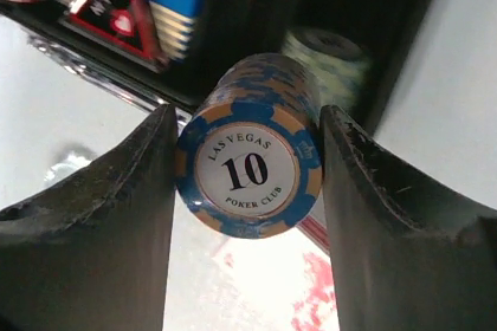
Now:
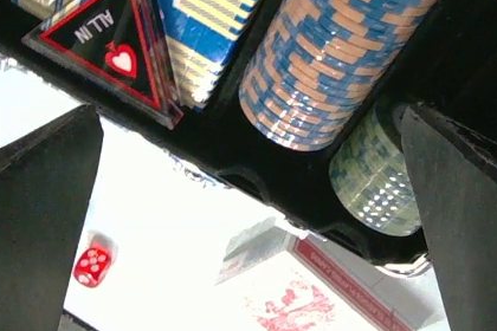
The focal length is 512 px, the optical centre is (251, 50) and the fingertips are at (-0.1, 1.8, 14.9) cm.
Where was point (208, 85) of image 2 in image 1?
[181, 36]
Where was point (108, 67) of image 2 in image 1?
[113, 31]
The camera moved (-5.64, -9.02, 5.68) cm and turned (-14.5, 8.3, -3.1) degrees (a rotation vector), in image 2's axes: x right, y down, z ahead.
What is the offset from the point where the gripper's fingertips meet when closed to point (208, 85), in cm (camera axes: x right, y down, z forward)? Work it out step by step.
In image 1: (181, 36)
Lens distortion: small
With the camera's turn undone = (181, 36) rotated by (14.5, -8.3, 3.1) degrees = (103, -107)
Disparity in y = -107 - 85 = -192 px
Pixels from centre = -107 - 50 = -157 px
Depth = (focal length × move down - pixels from centre × move ahead) / disparity = (512 × (-9.02) - (-157) × 5.68) / (-192) = (-4618.24 - (-891.76)) / (-192) = -3726.48 / (-192) = 19.4 cm
Right of the camera = (x - centre x) × depth / focal length = (208 - 251) × 19.4 / 512 = -1.6 cm
Down from the camera = (y - centre y) × depth / focal length = (85 - 50) × 19.4 / 512 = 1.3 cm
Offset = (right, down, depth) - fingertips = (-1.6, 1.3, 19.4) - (-0.1, 1.8, 14.9) = (-1.5, -0.5, 4.5) cm
Is that point where the fingertips would close? no
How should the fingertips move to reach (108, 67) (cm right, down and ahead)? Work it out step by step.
In image 1: (113, 31)
Lens distortion: small
With the camera's turn undone = (113, 31) rotated by (14.5, -8.3, 3.1) degrees = (26, -118)
Disparity in y = -118 - 67 = -185 px
Pixels from centre = -118 - 50 = -168 px
Depth = (focal length × move down - pixels from centre × move ahead) / disparity = (512 × (-9.02) - (-168) × 5.68) / (-185) = (-4618.24 - (-954.24)) / (-185) = -3664 / (-185) = 19.8 cm
Right of the camera = (x - centre x) × depth / focal length = (108 - 251) × 19.8 / 512 = -5.5 cm
Down from the camera = (y - centre y) × depth / focal length = (67 - 50) × 19.8 / 512 = 0.7 cm
Offset = (right, down, depth) - fingertips = (-5.5, 0.7, 19.8) - (-0.1, 1.8, 14.9) = (-5.4, -1.1, 4.9) cm
Is that point where the fingertips would close? no
